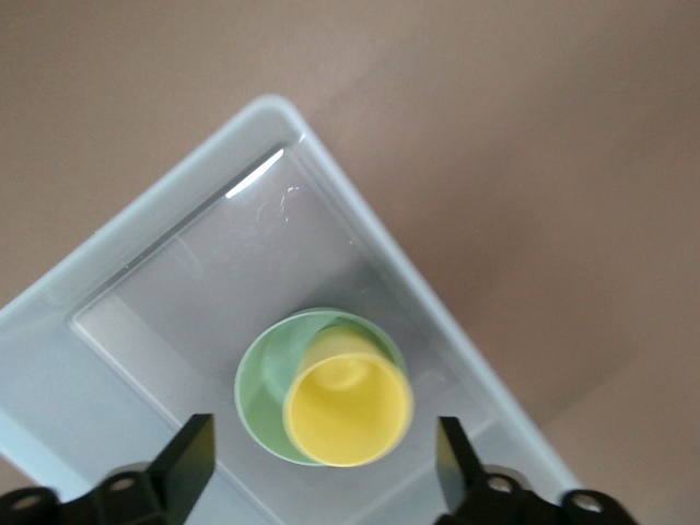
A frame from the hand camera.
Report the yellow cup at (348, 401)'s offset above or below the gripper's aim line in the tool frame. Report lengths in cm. down 4.8 centimeters
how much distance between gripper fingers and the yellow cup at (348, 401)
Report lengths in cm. 14.8 centimeters
